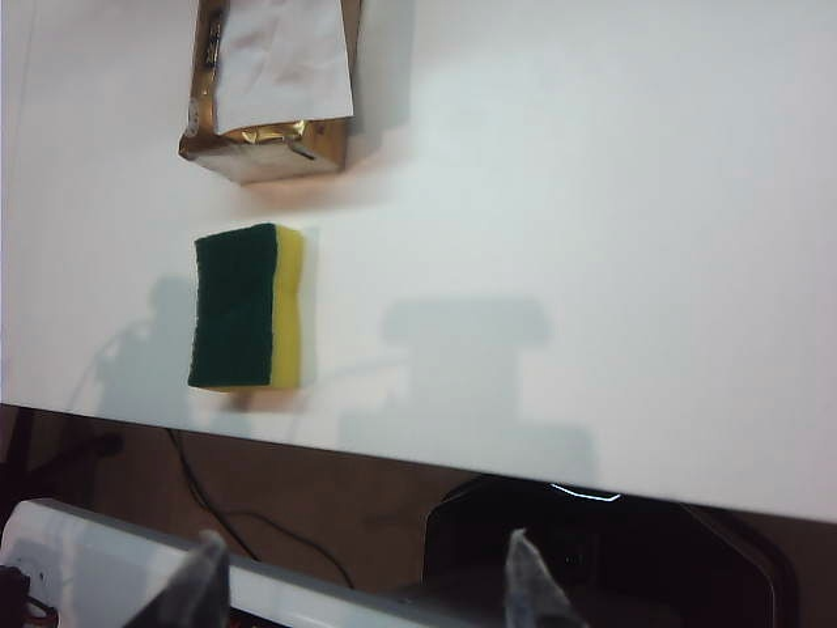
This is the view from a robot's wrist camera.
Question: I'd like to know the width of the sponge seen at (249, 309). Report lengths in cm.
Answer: about 7.3 centimetres

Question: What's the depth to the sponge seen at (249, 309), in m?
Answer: about 0.371 metres

